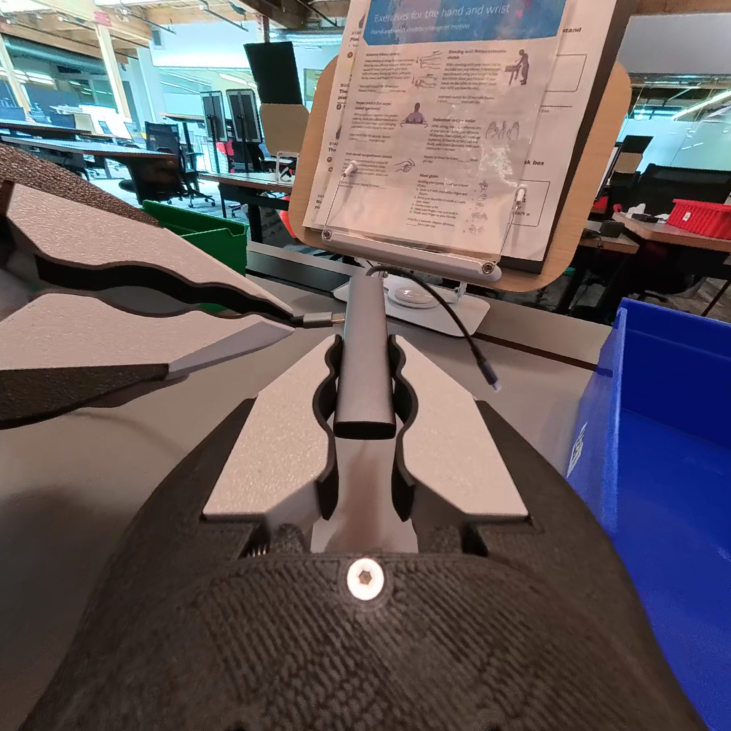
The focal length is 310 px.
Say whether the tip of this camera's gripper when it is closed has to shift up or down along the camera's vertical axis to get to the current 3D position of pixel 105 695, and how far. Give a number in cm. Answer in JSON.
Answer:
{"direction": "down", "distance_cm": 5.6}

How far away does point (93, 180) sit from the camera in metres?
4.029

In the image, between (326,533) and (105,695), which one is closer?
(105,695)

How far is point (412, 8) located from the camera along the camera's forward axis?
13.64 inches

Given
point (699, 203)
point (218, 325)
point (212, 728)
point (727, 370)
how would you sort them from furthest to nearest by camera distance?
point (699, 203) → point (727, 370) → point (218, 325) → point (212, 728)

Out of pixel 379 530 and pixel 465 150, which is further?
pixel 465 150

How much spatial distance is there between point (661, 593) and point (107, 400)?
0.294 meters

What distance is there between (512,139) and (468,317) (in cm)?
21.5

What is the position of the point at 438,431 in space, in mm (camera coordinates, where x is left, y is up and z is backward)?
(-19, -18, -82)

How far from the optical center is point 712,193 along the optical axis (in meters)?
1.793

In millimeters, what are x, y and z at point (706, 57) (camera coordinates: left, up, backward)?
(-5064, 4577, -4561)

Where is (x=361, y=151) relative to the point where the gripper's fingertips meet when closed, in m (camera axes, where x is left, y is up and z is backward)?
(0.005, 0.244, -0.218)

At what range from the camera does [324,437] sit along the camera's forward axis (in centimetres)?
8.0

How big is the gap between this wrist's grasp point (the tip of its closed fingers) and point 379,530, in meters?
0.121

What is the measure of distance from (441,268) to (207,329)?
0.282m

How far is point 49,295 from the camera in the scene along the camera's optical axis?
9.6cm

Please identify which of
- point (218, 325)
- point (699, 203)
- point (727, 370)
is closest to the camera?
point (218, 325)

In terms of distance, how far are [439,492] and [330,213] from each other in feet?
1.232

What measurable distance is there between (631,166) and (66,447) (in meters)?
5.693

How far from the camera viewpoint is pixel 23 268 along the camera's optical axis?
107 millimetres

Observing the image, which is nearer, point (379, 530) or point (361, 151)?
point (379, 530)

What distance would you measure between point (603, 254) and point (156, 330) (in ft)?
6.423

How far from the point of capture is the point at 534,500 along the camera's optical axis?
66mm

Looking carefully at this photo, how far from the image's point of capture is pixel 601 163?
0.303 meters

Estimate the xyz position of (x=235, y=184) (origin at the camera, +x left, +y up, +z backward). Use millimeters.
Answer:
(793, 1108, -1877)

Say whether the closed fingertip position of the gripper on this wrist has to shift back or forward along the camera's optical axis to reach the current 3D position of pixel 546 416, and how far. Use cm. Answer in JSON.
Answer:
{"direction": "forward", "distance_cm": 13.9}

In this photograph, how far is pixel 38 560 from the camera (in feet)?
0.520
